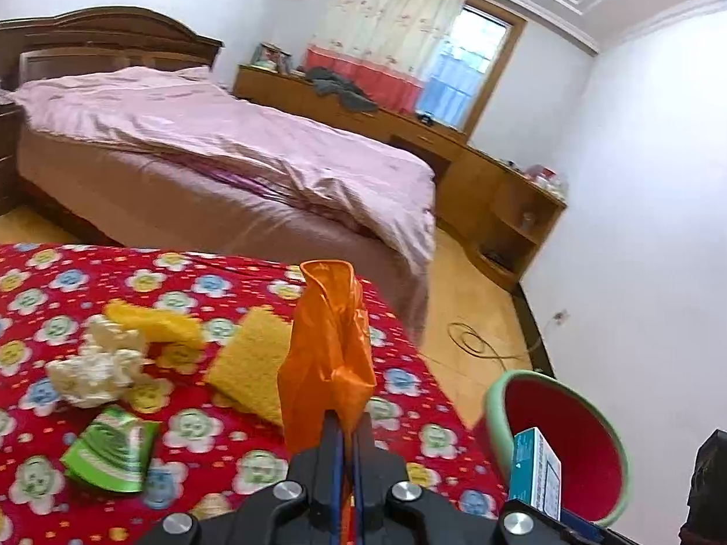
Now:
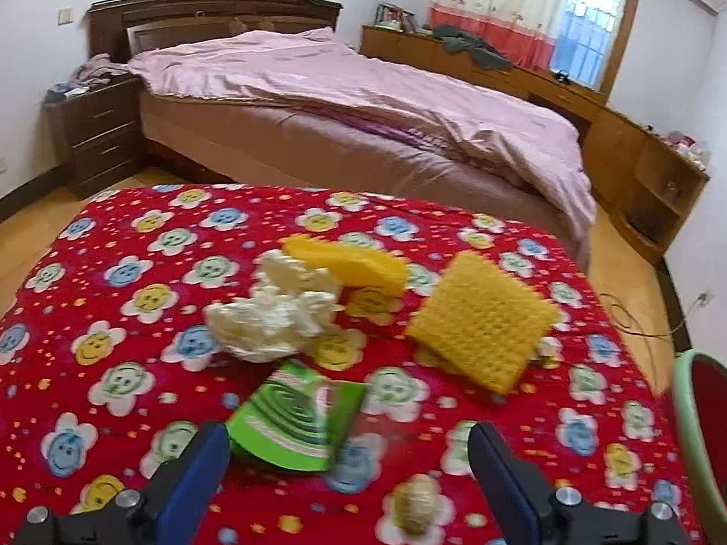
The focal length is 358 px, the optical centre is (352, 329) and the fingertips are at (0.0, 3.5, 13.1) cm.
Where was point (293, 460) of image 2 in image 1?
[115, 484]
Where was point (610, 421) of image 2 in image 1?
[405, 444]
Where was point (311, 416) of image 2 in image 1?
[127, 449]
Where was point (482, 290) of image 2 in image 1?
[267, 341]
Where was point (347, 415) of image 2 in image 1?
[148, 448]
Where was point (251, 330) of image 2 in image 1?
[80, 382]
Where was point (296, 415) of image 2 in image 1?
[116, 449]
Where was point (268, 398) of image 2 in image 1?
[94, 435]
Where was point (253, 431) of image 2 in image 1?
[85, 462]
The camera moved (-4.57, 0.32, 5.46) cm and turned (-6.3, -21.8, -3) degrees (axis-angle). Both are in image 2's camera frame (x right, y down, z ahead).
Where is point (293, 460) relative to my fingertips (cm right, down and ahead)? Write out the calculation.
In image 1: (115, 484)
Lens distortion: too large to triangulate
Depth by eye ≈ 16.1 cm
Right of the camera ≈ -2.8 cm
Down from the camera ≈ 6.3 cm
From the fingertips = (right, down, depth) − fingertips = (-2.8, 6.3, 16.1) − (0.0, 3.5, 13.1) = (-2.8, 2.8, 3.0) cm
Is that point where the fingertips would close? no
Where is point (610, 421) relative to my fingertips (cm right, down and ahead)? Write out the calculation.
In image 1: (405, 444)
Lens distortion: too large to triangulate
Depth by eye ≈ 21.1 cm
Right of the camera ≈ 19.4 cm
Down from the camera ≈ 6.9 cm
From the fingertips = (right, down, depth) − fingertips = (19.4, 6.9, 21.1) − (0.0, 3.5, 13.1) = (19.4, 3.4, 8.0) cm
Is that point where the fingertips would close? no
